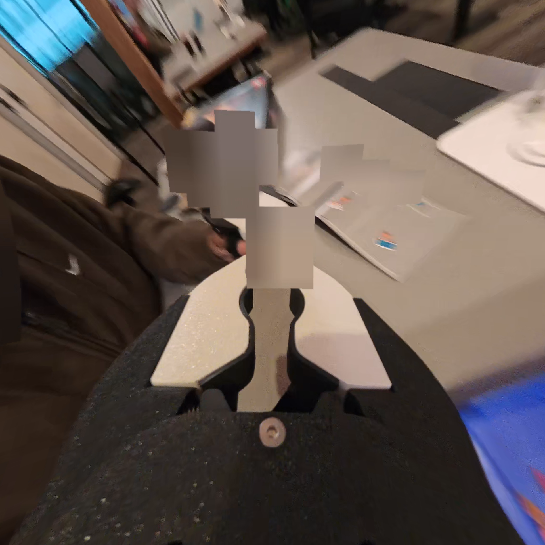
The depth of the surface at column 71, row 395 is 10.2 inches.
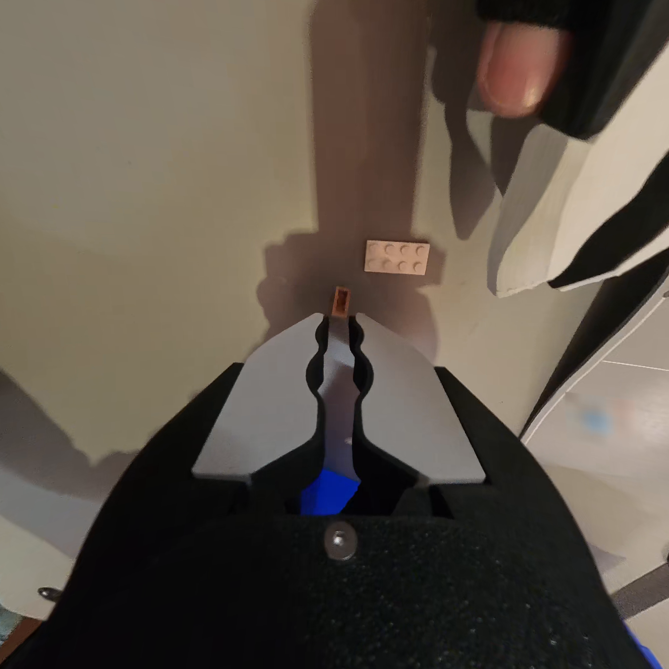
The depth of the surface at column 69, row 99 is 5.3 inches.
